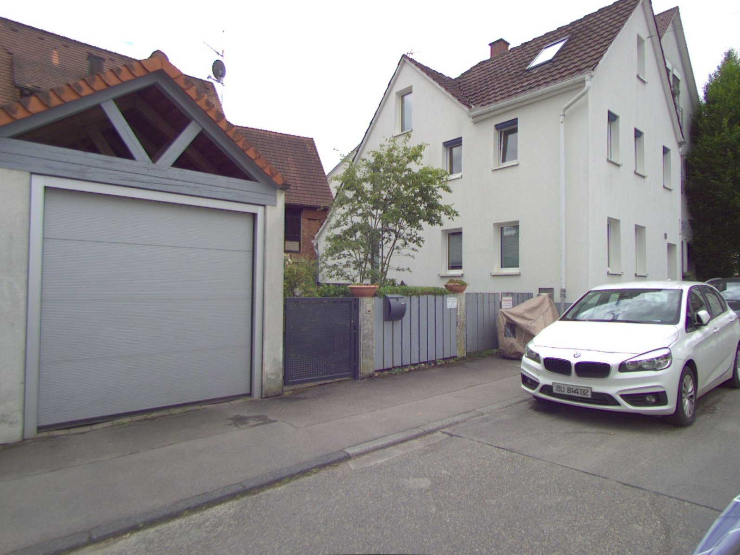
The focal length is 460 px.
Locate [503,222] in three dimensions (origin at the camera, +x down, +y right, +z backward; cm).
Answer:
(-135, 343, -1164)

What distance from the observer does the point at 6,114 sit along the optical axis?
4.35 m

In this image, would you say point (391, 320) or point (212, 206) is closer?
point (212, 206)

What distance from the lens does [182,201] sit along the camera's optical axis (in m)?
5.57

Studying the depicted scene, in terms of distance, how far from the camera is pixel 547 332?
5769 mm

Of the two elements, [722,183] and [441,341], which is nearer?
[441,341]

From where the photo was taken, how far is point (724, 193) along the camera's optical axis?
57.4 ft

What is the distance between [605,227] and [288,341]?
7727mm

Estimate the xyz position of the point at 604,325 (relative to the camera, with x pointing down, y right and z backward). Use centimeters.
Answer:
(56, 282, -547)

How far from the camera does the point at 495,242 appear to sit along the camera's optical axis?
11689mm

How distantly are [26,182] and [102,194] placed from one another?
2.24 ft

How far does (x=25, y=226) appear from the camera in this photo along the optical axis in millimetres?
4569

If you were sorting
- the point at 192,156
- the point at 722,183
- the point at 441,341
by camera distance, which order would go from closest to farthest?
the point at 192,156
the point at 441,341
the point at 722,183

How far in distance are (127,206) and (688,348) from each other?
6.36 m

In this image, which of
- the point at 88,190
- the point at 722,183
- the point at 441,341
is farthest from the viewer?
the point at 722,183

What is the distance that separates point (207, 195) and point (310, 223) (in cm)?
2467

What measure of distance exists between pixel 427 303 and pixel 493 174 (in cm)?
505

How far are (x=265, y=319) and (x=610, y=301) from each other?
5209mm

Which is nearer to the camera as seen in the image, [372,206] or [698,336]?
[698,336]

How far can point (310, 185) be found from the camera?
31226mm

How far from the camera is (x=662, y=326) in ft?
16.9

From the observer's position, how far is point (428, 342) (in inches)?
327

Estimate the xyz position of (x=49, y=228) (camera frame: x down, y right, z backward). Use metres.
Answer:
(-0.49, -3.31, -4.81)
